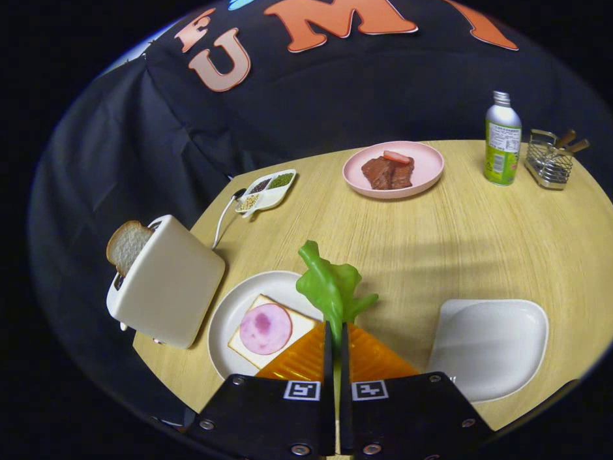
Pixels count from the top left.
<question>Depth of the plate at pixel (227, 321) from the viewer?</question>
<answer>28.3 centimetres</answer>
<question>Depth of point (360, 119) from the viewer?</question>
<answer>54.2 centimetres</answer>
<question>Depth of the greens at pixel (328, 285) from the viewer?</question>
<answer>14.8 centimetres</answer>
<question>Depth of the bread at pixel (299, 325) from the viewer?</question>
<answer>23.0 centimetres</answer>
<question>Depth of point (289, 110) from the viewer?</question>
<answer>62.1 centimetres</answer>
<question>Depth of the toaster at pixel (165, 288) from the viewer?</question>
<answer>26.7 centimetres</answer>
